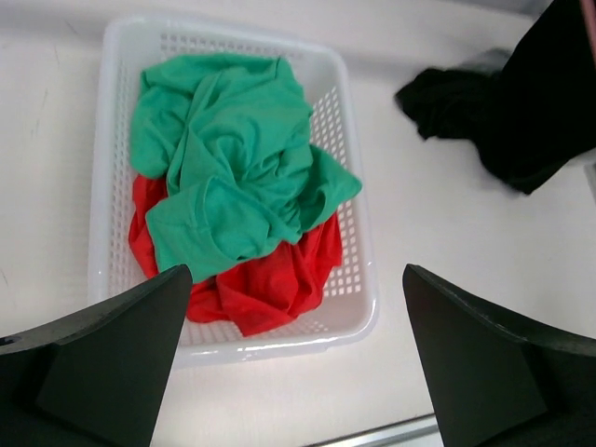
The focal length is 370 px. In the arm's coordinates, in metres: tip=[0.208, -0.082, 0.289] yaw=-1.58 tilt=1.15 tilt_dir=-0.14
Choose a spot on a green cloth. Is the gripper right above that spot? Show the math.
Green cloth: at (220, 125)
Where the gripper would land: (235, 299)
Error right in the picture ≈ -0.026 m
Error up in the picture ≈ 0.160 m
Picture right, in the arm's axes = (cos(yaw), sin(yaw)) = (cos(-1.58), sin(-1.58)) = (-0.009, -1.000)
Picture up, in the arm's axes = (-sin(yaw), cos(yaw)) = (1.000, -0.009)
Move = error right × picture right + error up × picture up = -0.026 × (-0.009, -1.000) + 0.160 × (1.000, -0.009) = (0.160, 0.025) m
Goal = tip + move = (0.208, -0.082) + (0.160, 0.025) = (0.368, -0.057) m
Distance to move = √(0.160² + 0.025²) = 0.162 m
Lined up (within 0.02 m)? 0.162 ≥ 0.02, so no
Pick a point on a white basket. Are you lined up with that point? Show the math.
White basket: at (140, 41)
Where the gripper would land: (235, 299)
Error right in the picture ≈ -0.112 m
Error up in the picture ≈ 0.263 m
Picture right, in the arm's axes = (cos(yaw), sin(yaw)) = (cos(-1.58), sin(-1.58)) = (-0.009, -1.000)
Picture up, in the arm's axes = (-sin(yaw), cos(yaw)) = (1.000, -0.009)
Move = error right × picture right + error up × picture up = -0.112 × (-0.009, -1.000) + 0.263 × (1.000, -0.009) = (0.264, 0.110) m
Goal = tip + move = (0.208, -0.082) + (0.264, 0.110) = (0.472, 0.028) m
Distance to move = √(0.264² + 0.110²) = 0.286 m
Lined up (within 0.02 m)? 0.286 ≥ 0.02, so no
